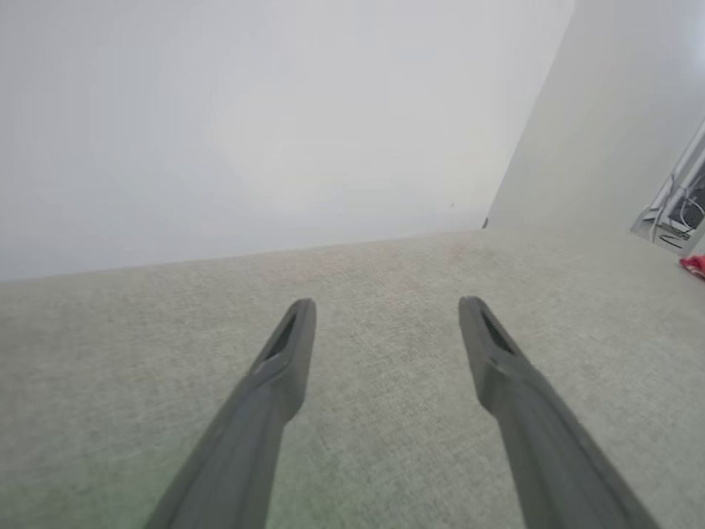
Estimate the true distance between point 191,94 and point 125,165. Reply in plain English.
82 mm or so.
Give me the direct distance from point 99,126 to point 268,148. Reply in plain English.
roughly 139 mm
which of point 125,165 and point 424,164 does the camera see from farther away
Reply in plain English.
Looks like point 424,164.
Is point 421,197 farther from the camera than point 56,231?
yes
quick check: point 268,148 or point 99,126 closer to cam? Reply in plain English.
I'd say point 99,126.
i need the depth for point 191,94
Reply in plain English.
314 mm.
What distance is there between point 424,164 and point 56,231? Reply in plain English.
Around 407 mm, point to point.
